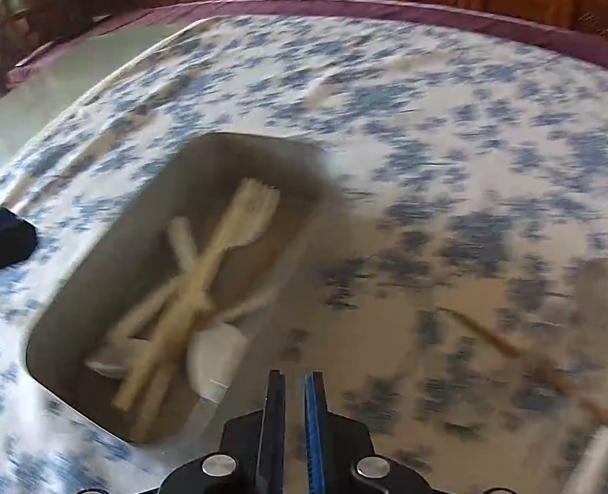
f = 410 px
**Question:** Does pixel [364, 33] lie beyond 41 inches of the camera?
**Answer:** No.

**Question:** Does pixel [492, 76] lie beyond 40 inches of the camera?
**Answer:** No.

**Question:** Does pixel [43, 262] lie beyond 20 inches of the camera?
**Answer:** No.

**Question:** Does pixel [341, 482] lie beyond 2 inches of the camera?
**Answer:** Yes.

